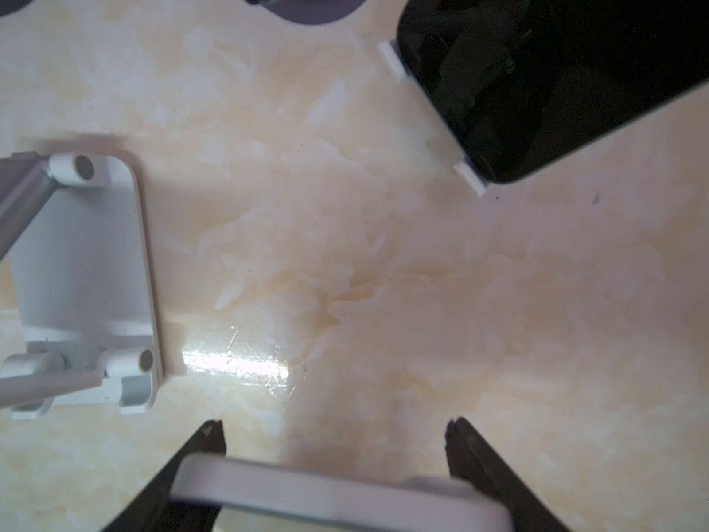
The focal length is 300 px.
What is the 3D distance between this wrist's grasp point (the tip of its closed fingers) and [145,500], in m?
0.05

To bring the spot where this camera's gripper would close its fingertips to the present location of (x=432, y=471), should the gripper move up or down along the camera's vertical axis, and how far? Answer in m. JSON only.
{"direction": "down", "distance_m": 0.049}

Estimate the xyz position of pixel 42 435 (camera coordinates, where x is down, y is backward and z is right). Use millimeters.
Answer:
(85, -146, -168)

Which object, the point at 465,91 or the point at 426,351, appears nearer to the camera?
the point at 465,91

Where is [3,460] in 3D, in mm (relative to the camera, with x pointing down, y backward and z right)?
(99, -147, -192)

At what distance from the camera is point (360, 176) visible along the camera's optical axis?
140 mm

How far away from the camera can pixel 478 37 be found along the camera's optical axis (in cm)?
9.7

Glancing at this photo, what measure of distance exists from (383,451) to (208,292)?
0.12m

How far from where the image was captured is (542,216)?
0.14 meters

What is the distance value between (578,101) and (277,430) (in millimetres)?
172

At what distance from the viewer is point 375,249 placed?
0.14 metres

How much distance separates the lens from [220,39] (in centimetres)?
13.1

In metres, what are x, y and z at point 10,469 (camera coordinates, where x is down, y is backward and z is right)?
(0.104, -0.148, -0.188)

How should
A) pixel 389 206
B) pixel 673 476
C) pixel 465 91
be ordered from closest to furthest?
pixel 465 91, pixel 389 206, pixel 673 476

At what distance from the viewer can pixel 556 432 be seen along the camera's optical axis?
158 millimetres

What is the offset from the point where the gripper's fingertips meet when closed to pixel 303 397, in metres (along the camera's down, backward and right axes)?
(0.011, -0.055, -0.018)

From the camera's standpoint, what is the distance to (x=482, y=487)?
0.240ft

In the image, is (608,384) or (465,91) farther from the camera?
(608,384)

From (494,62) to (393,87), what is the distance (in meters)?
0.05

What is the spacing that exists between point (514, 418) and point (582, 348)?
0.05 metres

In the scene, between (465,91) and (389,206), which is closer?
(465,91)

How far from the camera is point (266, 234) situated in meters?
0.14

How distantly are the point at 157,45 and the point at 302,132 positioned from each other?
76 mm

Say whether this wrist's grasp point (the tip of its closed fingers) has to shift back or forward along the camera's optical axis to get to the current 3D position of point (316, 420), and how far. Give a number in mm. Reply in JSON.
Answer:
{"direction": "forward", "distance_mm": 57}

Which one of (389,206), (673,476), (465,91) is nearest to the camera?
(465,91)

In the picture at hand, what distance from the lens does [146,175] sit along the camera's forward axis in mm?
135

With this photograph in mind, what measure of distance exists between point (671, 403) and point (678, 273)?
0.06 metres
